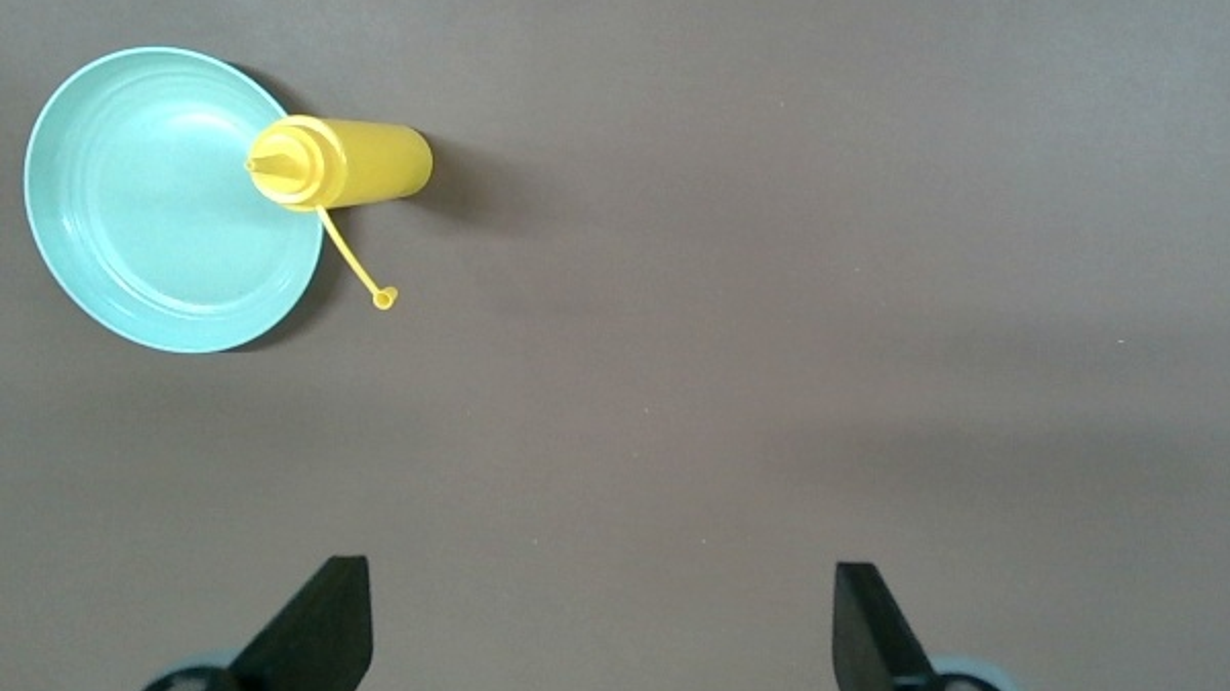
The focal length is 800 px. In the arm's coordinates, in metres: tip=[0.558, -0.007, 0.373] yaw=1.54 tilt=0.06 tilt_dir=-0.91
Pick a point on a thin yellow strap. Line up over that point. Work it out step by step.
Thin yellow strap: pixel (384, 296)
Going straight down, the gripper lands at: (667, 292)
Gap right in the image ≈ -0.142 m
Gap up in the image ≈ 0.019 m
Image right, in the arm's axes = (cos(yaw), sin(yaw)) = (cos(1.54), sin(1.54)) = (0.031, 1.000)
Image up, in the arm's axes = (-sin(yaw), cos(yaw)) = (-1.000, 0.031)
Move = gap right × image right + gap up × image up = -0.142 × (0.031, 1.000) + 0.019 × (-1.000, 0.031) = (-0.023, -0.141) m
Target = tip + move = (0.558, -0.007) + (-0.023, -0.141) = (0.535, -0.148) m
Length of the move = √((-0.023)² + (-0.141)²) = 0.143 m
Already lined up (within 0.02 m)? 0.143 ≥ 0.02, so no
